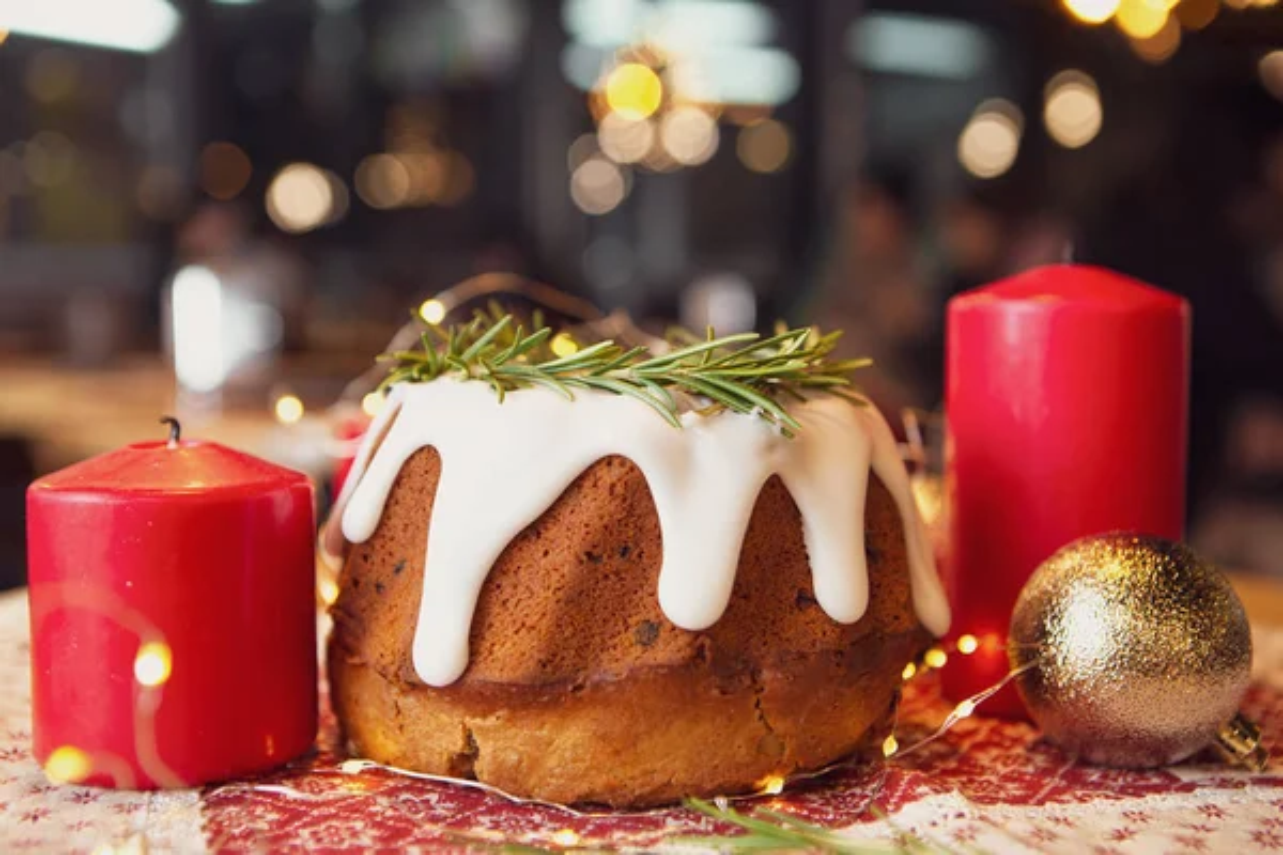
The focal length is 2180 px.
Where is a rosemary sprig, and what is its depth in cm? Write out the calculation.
Position in the image: (638, 366)
Edges: (381, 358), (847, 379)
Apparent span = sqrt((847 - 381)^2 + (379 - 358)^2) = 466 px
Actual span: about 13.0 cm
Depth = focal length * actual span / apparent span = 2180 * 13.0 / 466 = 60.8 cm
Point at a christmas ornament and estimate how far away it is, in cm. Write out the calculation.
Position in the image: (1134, 653)
Edges: (1029, 580), (1266, 755)
Apparent span = sqrt((1266 - 1029)^2 + (755 - 580)^2) = 295 px
Actual span: about 8.3 cm
Depth = focal length * actual span / apparent span = 2180 * 8.3 / 295 = 61.3 cm
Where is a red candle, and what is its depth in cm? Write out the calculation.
Position in the image: (1053, 437)
Edges: (963, 697), (1113, 274)
Apparent span = sqrt((1113 - 963)^2 + (697 - 274)^2) = 449 px
Actual span: about 13.9 cm
Depth = focal length * actual span / apparent span = 2180 * 13.9 / 449 = 67.5 cm
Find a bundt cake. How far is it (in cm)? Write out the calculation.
Position in the image: (625, 593)
Edges: (338, 597), (937, 593)
Apparent span = sqrt((937 - 338)^2 + (597 - 593)^2) = 599 px
Actual span: about 16.1 cm
Depth = focal length * actual span / apparent span = 2180 * 16.1 / 599 = 58.6 cm
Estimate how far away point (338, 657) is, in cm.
62.6
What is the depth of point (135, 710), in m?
0.596
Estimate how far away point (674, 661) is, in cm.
57.4
